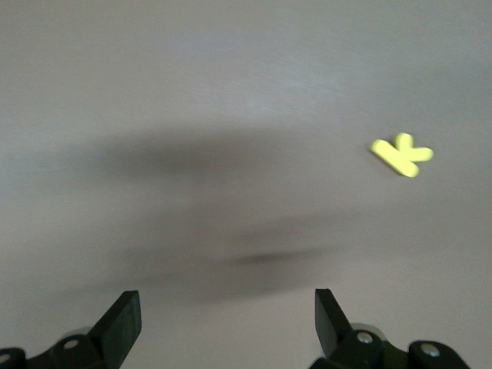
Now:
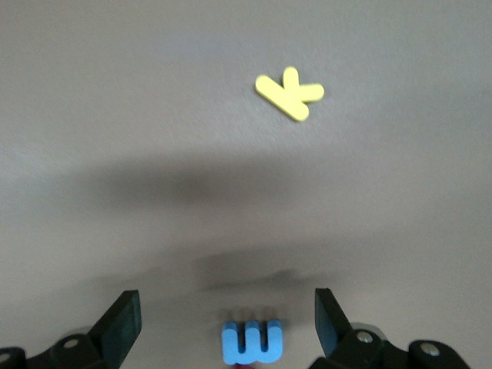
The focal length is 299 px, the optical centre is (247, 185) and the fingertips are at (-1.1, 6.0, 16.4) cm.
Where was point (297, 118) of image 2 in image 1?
[408, 176]
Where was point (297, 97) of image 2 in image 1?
[410, 159]
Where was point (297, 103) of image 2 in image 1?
[409, 164]
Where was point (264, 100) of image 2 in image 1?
[377, 158]
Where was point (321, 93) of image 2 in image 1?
[431, 155]
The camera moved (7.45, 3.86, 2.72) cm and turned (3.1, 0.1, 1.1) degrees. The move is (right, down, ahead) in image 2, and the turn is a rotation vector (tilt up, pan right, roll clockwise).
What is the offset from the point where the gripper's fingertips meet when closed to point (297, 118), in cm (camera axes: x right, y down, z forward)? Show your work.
Match in image 1: (408, 176)
Lens distortion: small
With the camera's turn undone = (408, 176) rotated by (-3.1, -0.1, -1.1) degrees = (407, 189)
Parallax in x = 407 − 297 = 110 px
Pixels from centre = 407 − 247 = 160 px
Depth = (focal length × move right − pixels from centre × move ahead) / parallax = (299 × 7.45 − 160 × 2.72) / 110 = (2227.55 − 435.2) / 110 = 1792.35 / 110 = 16.3 cm
Right of the camera = (x − centre x) × depth / focal length = (297 − 247) × 16.3 / 299 = 2.7 cm
Down from the camera = (y − centre y) × depth / focal length = (118 − 185) × 16.3 / 299 = -3.7 cm
Offset = (right, down, depth) − fingertips = (2.7, -3.7, 16.3) − (-1.1, 6.0, 16.4) = (3.8, -9.7, -0.1) cm
Between the fingers? no
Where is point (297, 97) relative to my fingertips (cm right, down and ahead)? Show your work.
Match in image 1: (410, 159)
Lens distortion: small
With the camera's turn undone = (410, 159) rotated by (-3.1, -0.1, -1.1) degrees = (408, 172)
Parallax in x = 408 − 297 = 111 px
Pixels from centre = 408 − 247 = 161 px
Depth = (focal length × move right − pixels from centre × move ahead) / parallax = (299 × 7.45 − 161 × 2.72) / 111 = (2227.55 − 437.92) / 111 = 1789.63 / 111 = 16.1 cm
Right of the camera = (x − centre x) × depth / focal length = (297 − 247) × 16.1 / 299 = 2.7 cm
Down from the camera = (y − centre y) × depth / focal length = (97 − 185) × 16.1 / 299 = -4.7 cm
Offset = (right, down, depth) − fingertips = (2.7, -4.7, 16.1) − (-1.1, 6.0, 16.4) = (3.8, -10.7, -0.3) cm
Between the fingers? no
